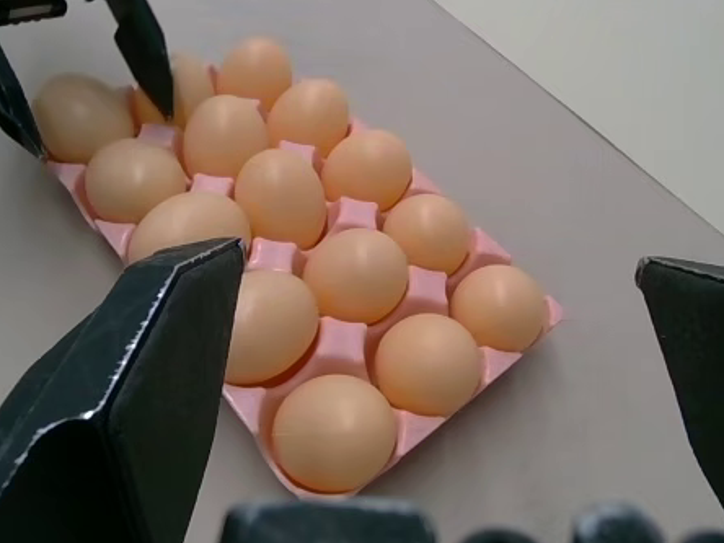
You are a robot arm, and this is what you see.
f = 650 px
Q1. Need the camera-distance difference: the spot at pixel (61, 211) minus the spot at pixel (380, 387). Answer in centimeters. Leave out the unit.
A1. 6.7

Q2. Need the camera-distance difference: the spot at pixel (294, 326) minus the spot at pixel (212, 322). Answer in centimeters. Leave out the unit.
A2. 15.1

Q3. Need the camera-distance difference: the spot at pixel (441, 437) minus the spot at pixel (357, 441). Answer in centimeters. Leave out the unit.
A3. 4.2

